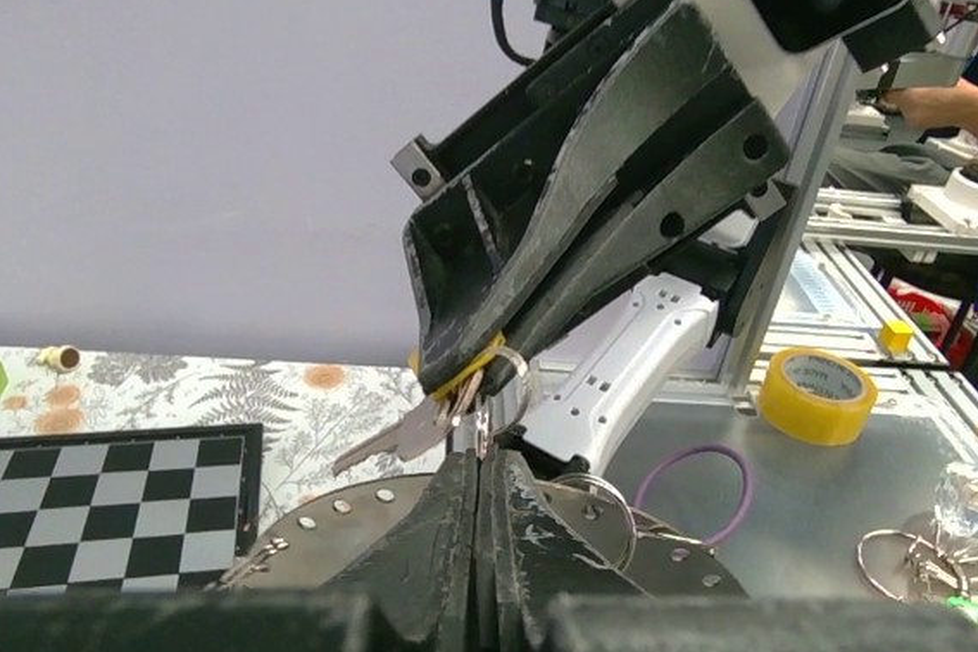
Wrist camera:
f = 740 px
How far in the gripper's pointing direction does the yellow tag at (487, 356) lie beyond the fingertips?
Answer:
0.026 metres
